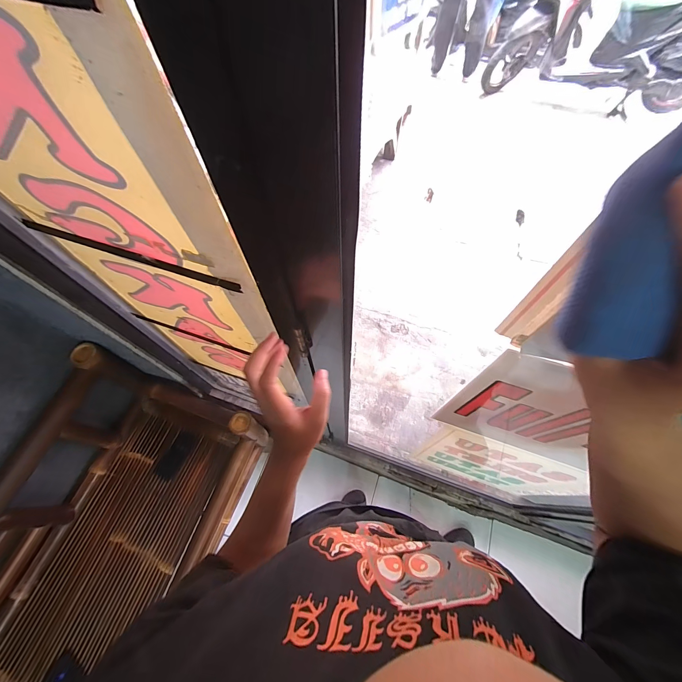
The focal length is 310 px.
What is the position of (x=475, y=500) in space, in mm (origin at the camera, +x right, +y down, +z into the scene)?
(491, 581, 1147)

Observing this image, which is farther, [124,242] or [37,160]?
[124,242]

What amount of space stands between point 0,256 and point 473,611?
80.9 cm

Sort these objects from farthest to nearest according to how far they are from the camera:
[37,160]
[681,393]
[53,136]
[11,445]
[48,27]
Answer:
1. [11,445]
2. [37,160]
3. [53,136]
4. [48,27]
5. [681,393]

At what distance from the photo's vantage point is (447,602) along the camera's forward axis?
0.764 feet

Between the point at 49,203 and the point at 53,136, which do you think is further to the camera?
the point at 49,203

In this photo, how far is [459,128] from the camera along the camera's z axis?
220.3 cm

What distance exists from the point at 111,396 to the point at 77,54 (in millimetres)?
1071

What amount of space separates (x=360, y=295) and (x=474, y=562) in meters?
1.430

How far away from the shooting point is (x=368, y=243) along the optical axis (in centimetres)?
181.5

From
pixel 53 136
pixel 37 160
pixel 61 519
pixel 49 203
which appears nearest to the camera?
pixel 53 136

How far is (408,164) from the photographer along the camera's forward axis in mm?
2148

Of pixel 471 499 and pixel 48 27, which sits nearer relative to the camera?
pixel 48 27

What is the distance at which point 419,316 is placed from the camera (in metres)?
1.587

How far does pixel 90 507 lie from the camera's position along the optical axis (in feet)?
3.179

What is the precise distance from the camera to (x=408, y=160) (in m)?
2.146

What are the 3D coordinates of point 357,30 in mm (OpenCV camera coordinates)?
(6, -123, 125)

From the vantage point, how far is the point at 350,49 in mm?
129

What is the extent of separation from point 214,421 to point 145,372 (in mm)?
278

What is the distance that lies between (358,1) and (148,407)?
125.5 centimetres

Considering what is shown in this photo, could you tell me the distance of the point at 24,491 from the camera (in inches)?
32.79

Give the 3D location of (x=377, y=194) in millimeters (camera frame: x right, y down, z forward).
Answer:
(232, -920, 1981)

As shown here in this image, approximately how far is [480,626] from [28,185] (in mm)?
610
